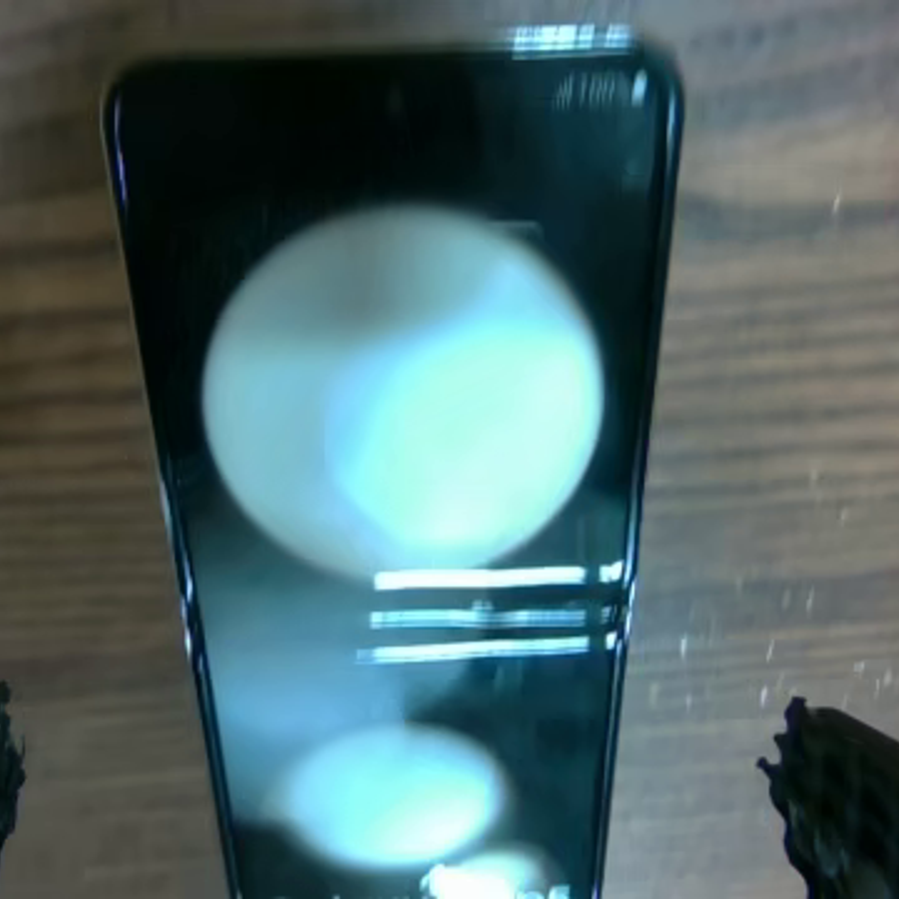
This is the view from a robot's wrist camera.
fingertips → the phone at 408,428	1.7 inches
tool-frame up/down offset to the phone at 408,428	0.9 inches up
